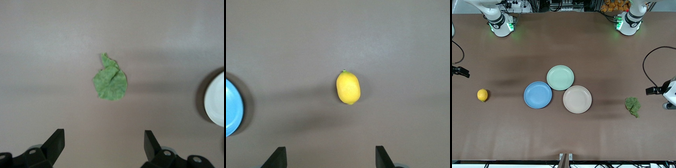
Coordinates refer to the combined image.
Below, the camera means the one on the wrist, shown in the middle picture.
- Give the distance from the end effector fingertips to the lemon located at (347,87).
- I estimate 22.9cm.
